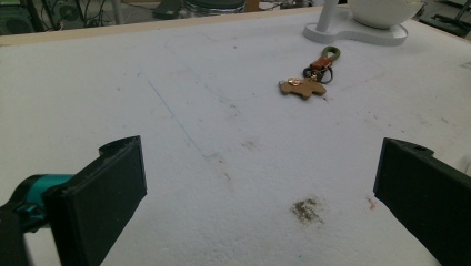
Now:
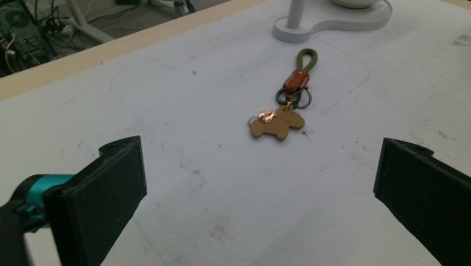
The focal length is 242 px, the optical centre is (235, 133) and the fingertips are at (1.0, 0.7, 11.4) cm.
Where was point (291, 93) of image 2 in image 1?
[317, 69]
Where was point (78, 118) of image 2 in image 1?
[138, 58]
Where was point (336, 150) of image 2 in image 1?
[351, 113]
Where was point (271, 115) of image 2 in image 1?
[298, 81]
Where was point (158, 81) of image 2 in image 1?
[205, 47]
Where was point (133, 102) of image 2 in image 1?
[184, 56]
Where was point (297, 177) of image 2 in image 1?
[316, 124]
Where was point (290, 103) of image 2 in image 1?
[315, 76]
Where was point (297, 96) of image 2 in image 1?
[321, 73]
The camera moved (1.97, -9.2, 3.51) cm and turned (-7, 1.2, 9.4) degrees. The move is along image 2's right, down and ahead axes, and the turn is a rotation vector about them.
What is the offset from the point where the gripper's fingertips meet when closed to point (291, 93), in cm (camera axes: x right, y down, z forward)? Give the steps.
Match in image 1: (317, 69)
Lens distortion: small
Corrected for the turn = (317, 69) rotated by (7, -1.2, -9.4) degrees = (300, 24)
Parallax in y = 24 − 93 = -69 px
Pixels from centre = 24 − 133 = -109 px
Depth = (focal length × move down − pixels from centre × move ahead) ÷ parallax = (242 × (-9.2) − (-109) × 3.51) ÷ (-69) = (-2226.4 − (-382.59)) ÷ (-69) = -1843.81 ÷ (-69) = 26.7 cm
Right of the camera = (x − centre x) × depth ÷ focal length = (291 − 235) × 26.7 ÷ 242 = 6.2 cm
Down from the camera = (y − centre y) × depth ÷ focal length = (93 − 133) × 26.7 ÷ 242 = -4.4 cm
From the fingertips = (right, down, depth) − fingertips = (6.2, -4.4, 26.7) − (1.0, 0.7, 11.4) = (5.2, -5.1, 15.3) cm
Between the fingers? no
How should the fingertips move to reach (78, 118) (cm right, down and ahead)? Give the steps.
Match in image 1: (138, 58)
Lens distortion: small
Corrected for the turn = (138, 58) rotated by (7, -1.2, -9.4) degrees = (114, 42)
Parallax in y = 42 − 118 = -76 px
Pixels from centre = 42 − 133 = -91 px
Depth = (focal length × move down − pixels from centre × move ahead) ÷ parallax = (242 × (-9.2) − (-91) × 3.51) ÷ (-76) = (-2226.4 − (-319.41)) ÷ (-76) = -1906.99 ÷ (-76) = 25.1 cm
Right of the camera ≈ -16.5 cm
Down from the camera ≈ -1.6 cm
From the fingertips = (right, down, depth) − fingertips = (-16.5, -1.6, 25.1) − (1.0, 0.7, 11.4) = (-17.5, -2.3, 13.7) cm
Between the fingers? no
